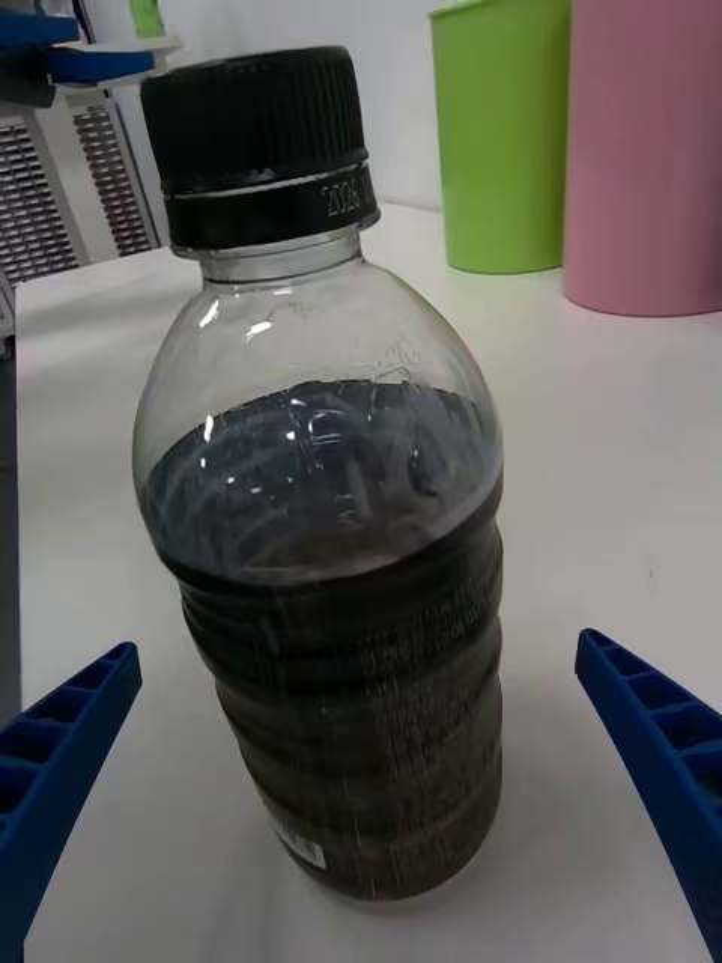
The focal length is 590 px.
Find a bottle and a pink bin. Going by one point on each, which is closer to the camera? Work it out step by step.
Bottle: at (324, 489), depth ≈ 8.8 cm
Pink bin: at (646, 112), depth ≈ 38.5 cm
Comparison: 8.8 < 38.5
Answer: bottle
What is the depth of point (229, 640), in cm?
10.3
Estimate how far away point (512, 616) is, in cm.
22.7
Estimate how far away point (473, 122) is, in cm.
52.5
